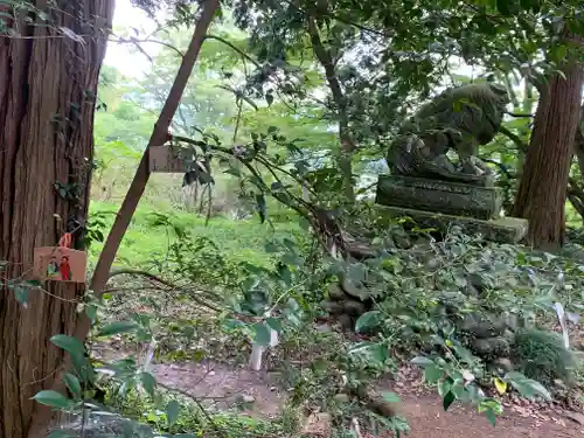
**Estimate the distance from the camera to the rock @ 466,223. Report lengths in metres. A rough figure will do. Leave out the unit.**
4.8

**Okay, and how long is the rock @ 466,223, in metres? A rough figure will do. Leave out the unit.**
0.9

